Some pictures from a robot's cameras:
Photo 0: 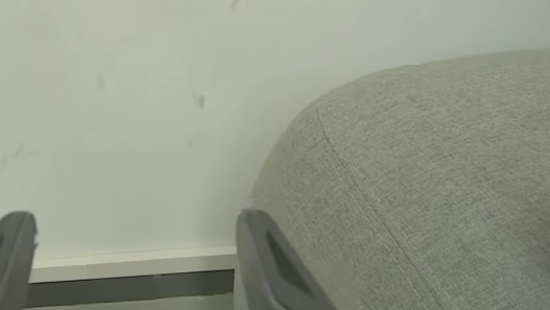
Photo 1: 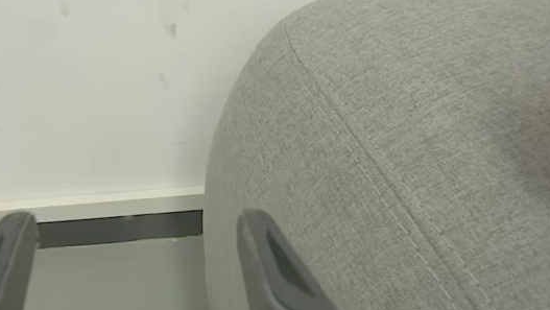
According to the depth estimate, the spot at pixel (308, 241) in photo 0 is 265 mm from the camera.
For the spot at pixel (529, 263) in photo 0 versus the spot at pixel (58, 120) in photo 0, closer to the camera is the spot at pixel (529, 263) in photo 0.
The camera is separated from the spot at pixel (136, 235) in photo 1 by 551 mm.
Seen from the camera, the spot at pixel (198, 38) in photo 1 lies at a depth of 454 mm.
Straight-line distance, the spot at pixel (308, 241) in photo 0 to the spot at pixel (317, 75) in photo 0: 242 mm.
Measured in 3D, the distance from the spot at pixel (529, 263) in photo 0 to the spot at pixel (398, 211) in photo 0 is 54 mm.
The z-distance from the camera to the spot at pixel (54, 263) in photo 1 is 525 mm.
